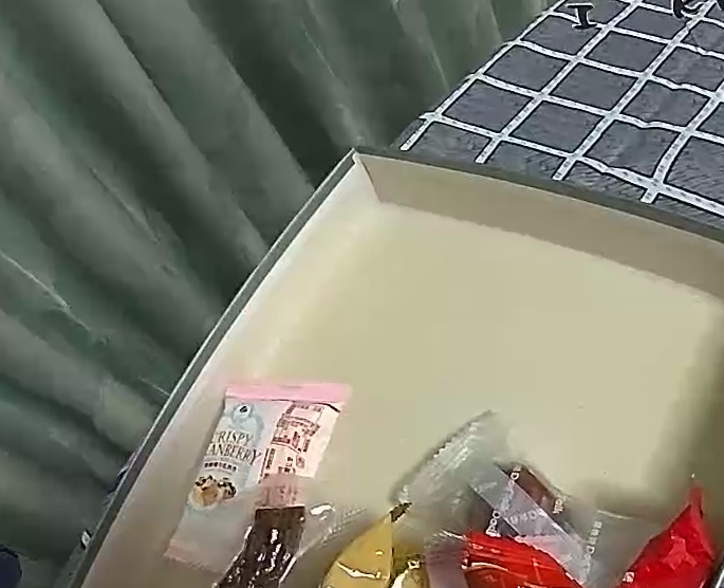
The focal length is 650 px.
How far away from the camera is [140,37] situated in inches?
19.89

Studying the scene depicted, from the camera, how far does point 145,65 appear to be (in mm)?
523

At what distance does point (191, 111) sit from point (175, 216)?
0.330 feet

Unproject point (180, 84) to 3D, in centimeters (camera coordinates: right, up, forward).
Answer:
(-16.7, 19.4, 55.4)

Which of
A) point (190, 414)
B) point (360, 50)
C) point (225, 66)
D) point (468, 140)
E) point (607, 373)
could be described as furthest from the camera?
point (360, 50)

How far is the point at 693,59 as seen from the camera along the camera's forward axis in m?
0.311

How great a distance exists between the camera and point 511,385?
23.0 cm

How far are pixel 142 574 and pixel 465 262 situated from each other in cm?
18.7

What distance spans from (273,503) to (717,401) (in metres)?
0.159

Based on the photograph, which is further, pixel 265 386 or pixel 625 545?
pixel 265 386

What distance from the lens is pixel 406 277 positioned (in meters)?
0.281

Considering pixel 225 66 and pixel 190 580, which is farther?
pixel 225 66

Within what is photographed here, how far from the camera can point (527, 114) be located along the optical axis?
0.323m

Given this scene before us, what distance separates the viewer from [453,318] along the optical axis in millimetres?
258

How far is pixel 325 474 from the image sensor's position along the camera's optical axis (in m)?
0.239

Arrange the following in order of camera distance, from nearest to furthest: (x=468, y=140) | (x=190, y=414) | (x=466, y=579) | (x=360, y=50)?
(x=466, y=579) < (x=190, y=414) < (x=468, y=140) < (x=360, y=50)

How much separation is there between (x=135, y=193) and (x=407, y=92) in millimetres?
351

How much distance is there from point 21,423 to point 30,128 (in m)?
0.258

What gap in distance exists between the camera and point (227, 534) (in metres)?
0.220

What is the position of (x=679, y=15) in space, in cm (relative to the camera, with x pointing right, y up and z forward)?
(17.5, 18.3, 34.2)

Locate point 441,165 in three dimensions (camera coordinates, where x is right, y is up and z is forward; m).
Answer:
(0.031, 0.055, 0.275)

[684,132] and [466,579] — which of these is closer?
[466,579]

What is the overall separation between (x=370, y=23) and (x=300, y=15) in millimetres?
98
